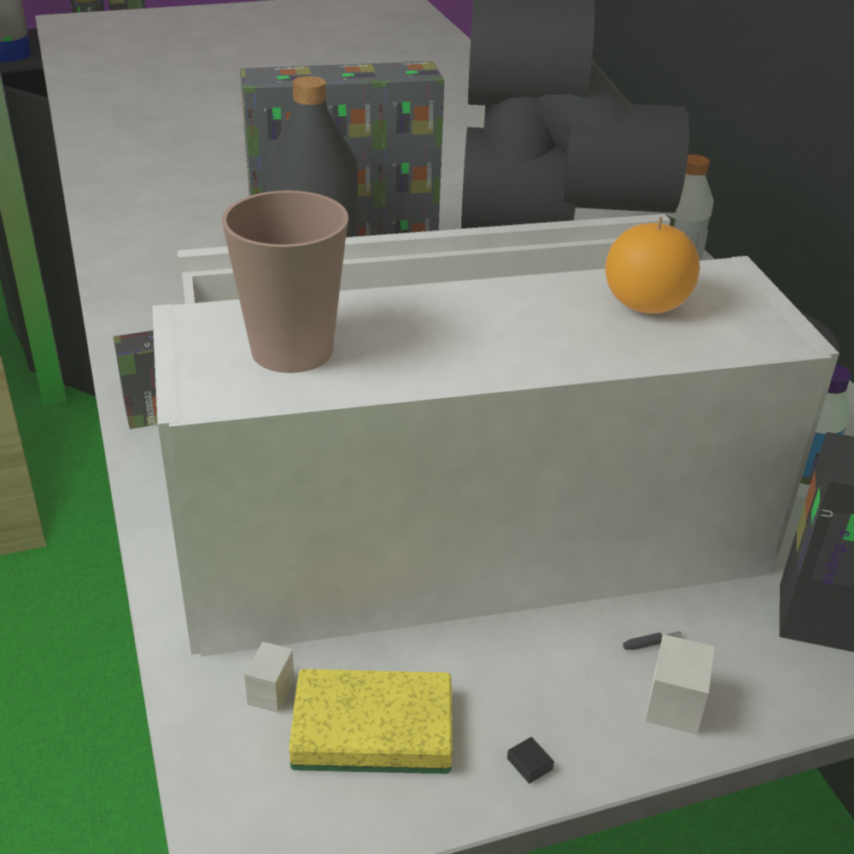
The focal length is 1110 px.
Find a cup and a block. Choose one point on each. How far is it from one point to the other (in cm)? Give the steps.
Cup: at (288, 275), depth ≈ 72.8 cm
Block: at (530, 759), depth ≈ 78.5 cm
Gap across the image ≈ 37.4 cm
Depth gap = 78.5 - 72.8 = 5.7 cm
Straight-line distance = sqrt(gap across the image^2 + depth gap^2) = sqrt(37.4^2 + 5.7^2) = 37.8 cm
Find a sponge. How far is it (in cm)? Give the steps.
Pixel: (372, 722)
Edges: (292, 719), (451, 723)
Size in pixels = sqrt((451 - 292)^2 + (723 - 719)^2) = 159 px
Real size ≈ 11.4 cm
Distance from the camera = focal length * real size / size in pixels = 1110 * 11.4 / 159 = 79.6 cm
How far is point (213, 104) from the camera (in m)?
1.81
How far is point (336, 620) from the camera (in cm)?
87.5
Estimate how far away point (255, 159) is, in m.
1.12
